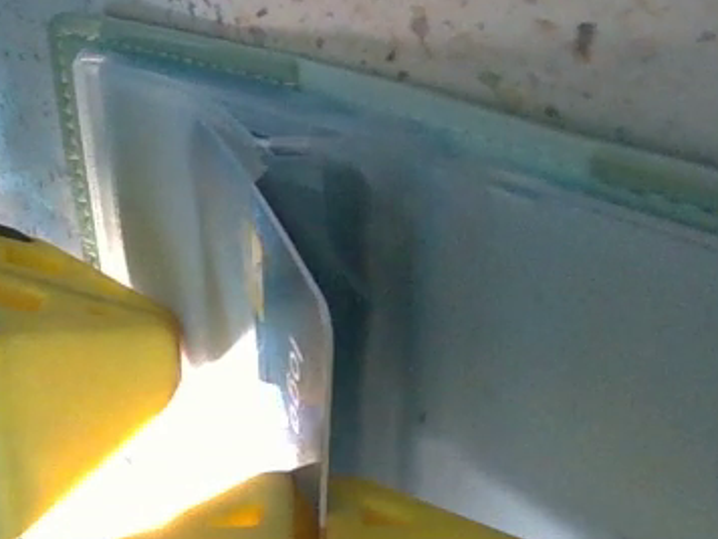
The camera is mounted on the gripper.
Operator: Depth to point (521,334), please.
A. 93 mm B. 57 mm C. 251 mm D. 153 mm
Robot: A
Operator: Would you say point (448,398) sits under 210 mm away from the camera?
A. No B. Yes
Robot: B
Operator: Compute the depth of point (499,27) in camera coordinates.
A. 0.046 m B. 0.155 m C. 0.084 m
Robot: C
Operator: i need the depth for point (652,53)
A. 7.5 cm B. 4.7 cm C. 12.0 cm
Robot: A
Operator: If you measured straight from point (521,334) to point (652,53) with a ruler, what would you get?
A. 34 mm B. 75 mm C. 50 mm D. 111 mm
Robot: A
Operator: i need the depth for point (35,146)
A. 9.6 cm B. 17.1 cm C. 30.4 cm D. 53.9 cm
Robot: B
